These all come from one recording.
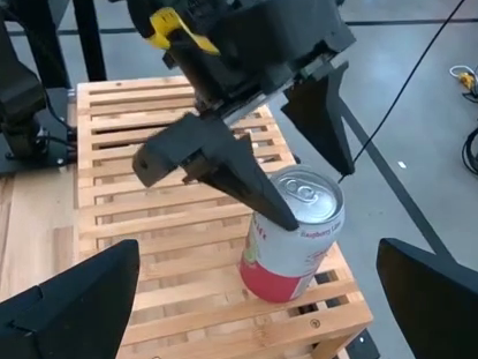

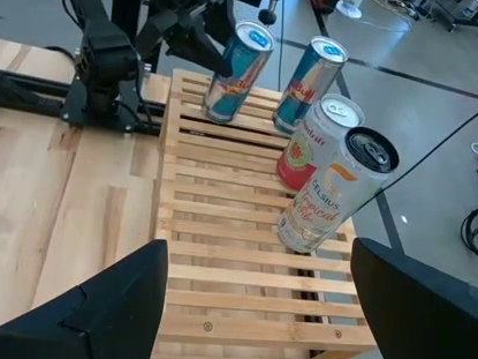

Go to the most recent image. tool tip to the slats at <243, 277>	11.8 in.
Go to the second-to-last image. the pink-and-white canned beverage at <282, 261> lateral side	Right.
